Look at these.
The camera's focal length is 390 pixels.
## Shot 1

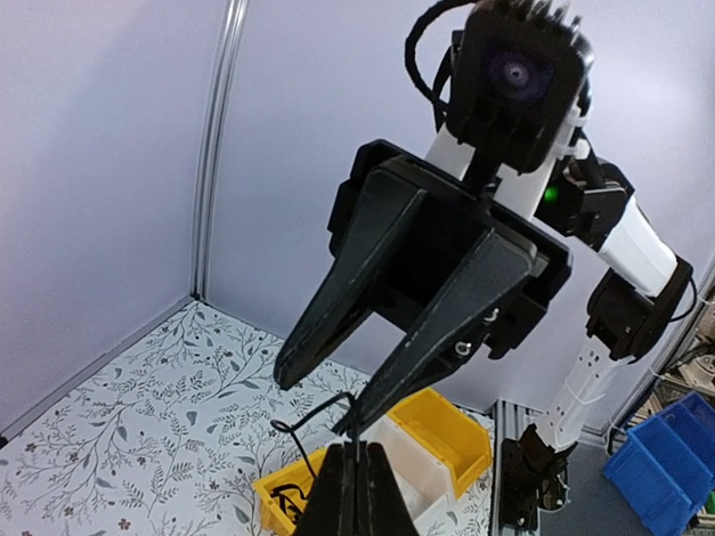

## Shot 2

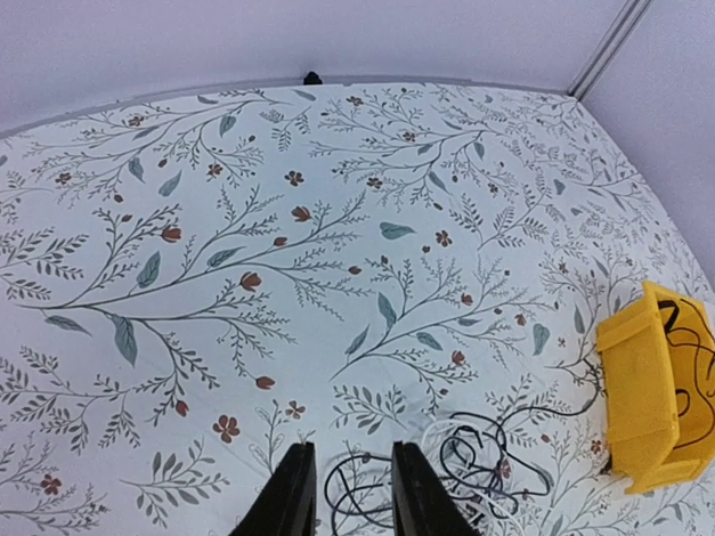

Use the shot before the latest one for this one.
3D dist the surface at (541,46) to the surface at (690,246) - 30.1 inches
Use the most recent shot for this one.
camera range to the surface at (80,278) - 9.3 inches
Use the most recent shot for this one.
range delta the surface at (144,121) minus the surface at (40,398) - 5.3 inches
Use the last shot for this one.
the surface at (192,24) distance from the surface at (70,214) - 8.8 inches
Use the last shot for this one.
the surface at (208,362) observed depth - 9.3 inches
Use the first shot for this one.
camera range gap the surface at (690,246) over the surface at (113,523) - 8.0 inches
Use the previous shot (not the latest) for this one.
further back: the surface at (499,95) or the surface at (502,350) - The surface at (502,350)
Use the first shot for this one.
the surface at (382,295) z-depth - 6.7 inches
